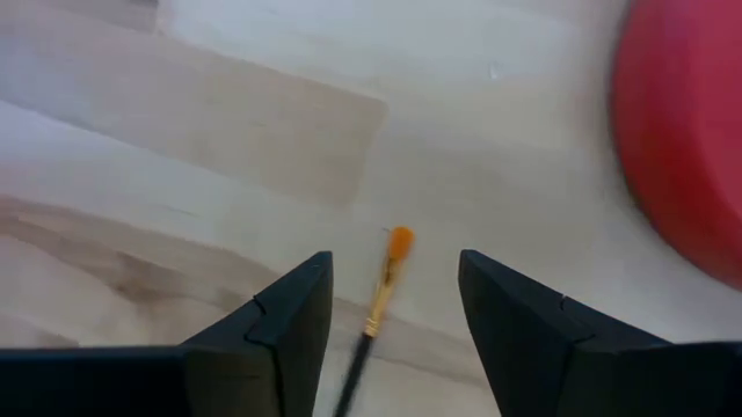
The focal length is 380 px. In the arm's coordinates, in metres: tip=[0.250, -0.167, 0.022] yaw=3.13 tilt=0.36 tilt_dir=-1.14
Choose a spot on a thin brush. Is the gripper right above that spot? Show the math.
Thin brush: pixel (377, 304)
Going straight down, the gripper lands at: (410, 252)
Offset right in the picture ~ -0.013 m
Offset up in the picture ~ -0.019 m
Picture right, in the arm's axes = (cos(yaw), sin(yaw)) = (cos(3.13), sin(3.13)) = (-1.000, 0.012)
Picture up, in the arm's axes = (-sin(yaw), cos(yaw)) = (-0.012, -1.000)
Move = offset right * picture right + offset up * picture up = -0.013 * (-1.000, 0.012) + (-0.019) * (-0.012, -1.000) = (0.013, 0.019) m
New position = tip + move = (0.250, -0.167) + (0.013, 0.019) = (0.263, -0.148) m
Distance to move = sqrt(0.013**2 + 0.019**2) = 0.023 m
Lined up (within 0.02 m)? 0.023 >= 0.02, so no
